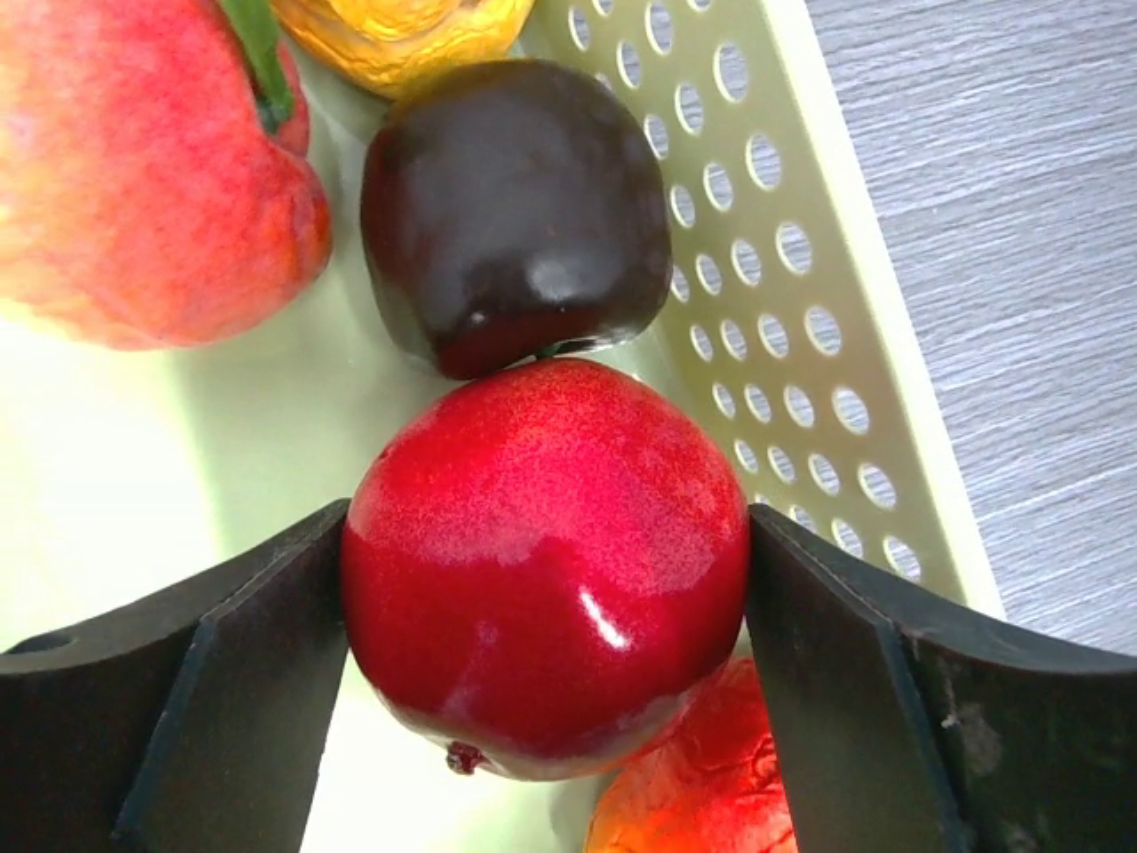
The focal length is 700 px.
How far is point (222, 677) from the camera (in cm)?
8.7
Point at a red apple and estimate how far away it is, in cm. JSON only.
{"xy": [546, 537], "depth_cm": 10.4}
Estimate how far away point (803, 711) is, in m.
0.109
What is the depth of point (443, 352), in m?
0.130
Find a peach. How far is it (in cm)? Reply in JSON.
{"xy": [164, 223], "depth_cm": 10.4}
